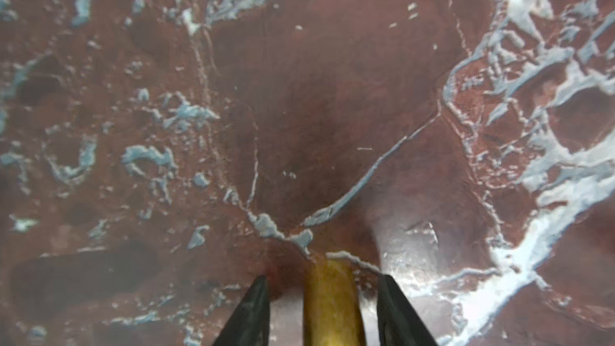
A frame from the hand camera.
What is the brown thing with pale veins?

A marbled surface

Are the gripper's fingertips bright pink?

No, the gripper's fingertips are black.

Say how far the tool tip is from the spot at [332, 319]. In inches, please.

0.8

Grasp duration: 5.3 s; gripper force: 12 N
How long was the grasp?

5.3 s

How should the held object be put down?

Lower it gently, then open the fingers

